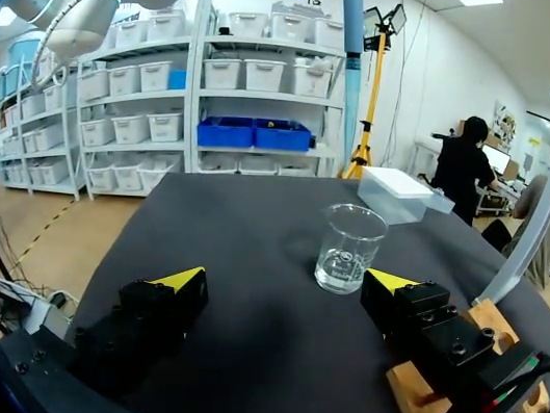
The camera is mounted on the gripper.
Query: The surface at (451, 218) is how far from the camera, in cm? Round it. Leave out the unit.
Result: 38
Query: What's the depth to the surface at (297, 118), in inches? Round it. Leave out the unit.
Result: 80
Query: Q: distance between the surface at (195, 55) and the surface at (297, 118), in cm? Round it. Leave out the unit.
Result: 116
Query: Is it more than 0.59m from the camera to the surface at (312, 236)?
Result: No.
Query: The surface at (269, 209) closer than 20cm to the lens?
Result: No.
